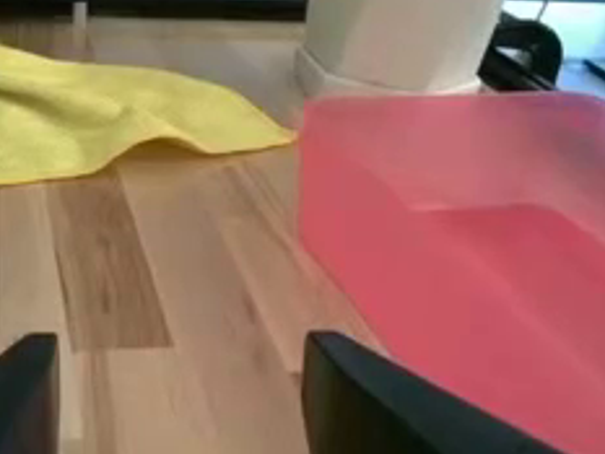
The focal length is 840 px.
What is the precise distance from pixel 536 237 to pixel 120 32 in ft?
1.238

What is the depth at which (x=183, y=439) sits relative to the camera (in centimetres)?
30.9

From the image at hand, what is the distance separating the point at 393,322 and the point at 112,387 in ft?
0.423

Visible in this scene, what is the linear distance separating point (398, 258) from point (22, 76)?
296mm

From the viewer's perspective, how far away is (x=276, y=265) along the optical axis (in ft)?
1.396

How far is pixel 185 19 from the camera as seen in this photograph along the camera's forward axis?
0.762 metres

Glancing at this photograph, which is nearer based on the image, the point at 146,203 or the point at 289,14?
the point at 146,203

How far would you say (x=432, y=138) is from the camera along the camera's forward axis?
48.4cm

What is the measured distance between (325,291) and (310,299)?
0.49 inches

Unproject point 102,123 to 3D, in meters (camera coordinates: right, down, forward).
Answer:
(-0.121, -0.063, 0.499)

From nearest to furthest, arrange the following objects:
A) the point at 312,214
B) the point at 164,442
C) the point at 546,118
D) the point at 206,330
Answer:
1. the point at 164,442
2. the point at 206,330
3. the point at 312,214
4. the point at 546,118

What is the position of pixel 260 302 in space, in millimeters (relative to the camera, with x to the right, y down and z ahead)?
(-21, 35, 396)

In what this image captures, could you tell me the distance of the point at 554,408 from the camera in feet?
1.021

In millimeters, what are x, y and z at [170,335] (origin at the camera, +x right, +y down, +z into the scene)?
(-57, 47, 360)

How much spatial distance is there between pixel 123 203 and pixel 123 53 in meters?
0.243

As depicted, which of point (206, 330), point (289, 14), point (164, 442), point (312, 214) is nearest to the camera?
point (164, 442)

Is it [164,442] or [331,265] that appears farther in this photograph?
[331,265]

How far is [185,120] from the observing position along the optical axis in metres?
0.526

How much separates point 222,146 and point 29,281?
18.1cm

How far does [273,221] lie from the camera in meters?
0.464

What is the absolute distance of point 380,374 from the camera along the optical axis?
3.71 inches

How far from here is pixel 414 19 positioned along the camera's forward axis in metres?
0.571
